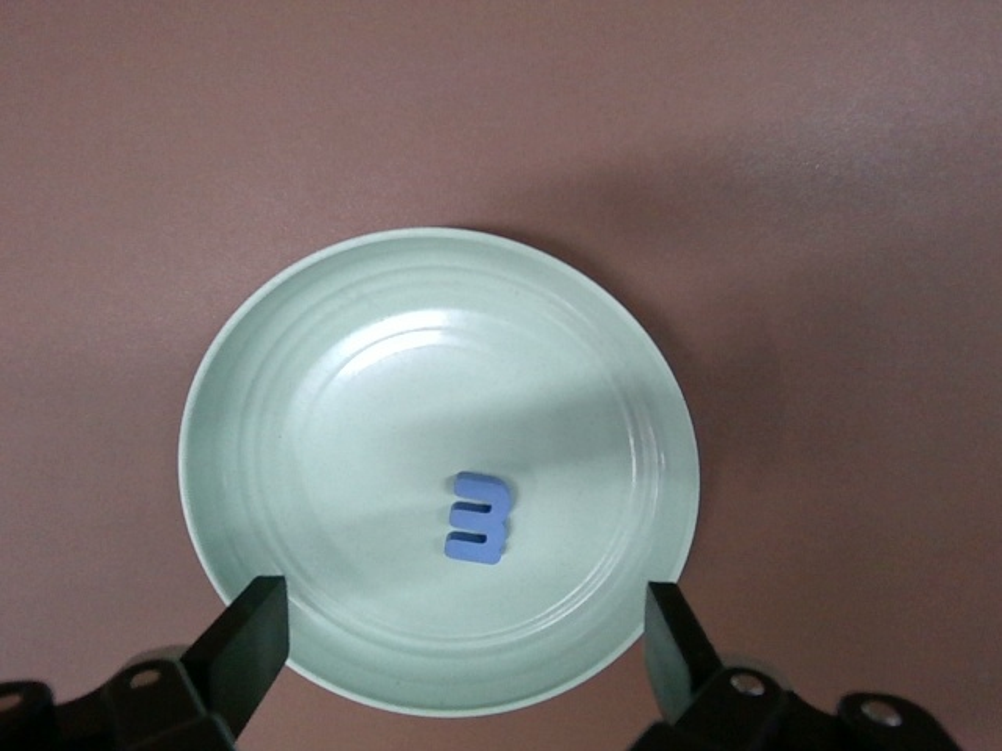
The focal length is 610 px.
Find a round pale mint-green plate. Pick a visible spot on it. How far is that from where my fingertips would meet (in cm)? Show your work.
Where the fingertips would meet: at (467, 611), depth ≈ 16.4 cm
Round pale mint-green plate: at (282, 393), depth ≈ 24.7 cm
Ahead = object depth - fingertip depth = 24.7 - 16.4 = 8.3 cm
Right of the fingertips ≈ -8.1 cm
Down from the fingertips ≈ -5.8 cm
Distance = √(ahead² + right² + down²) = √(8.3² + (-8.1)² + (-5.8)²) = 13.0 cm
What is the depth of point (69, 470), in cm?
26.5
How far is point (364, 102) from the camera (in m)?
0.228
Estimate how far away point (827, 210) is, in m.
0.229
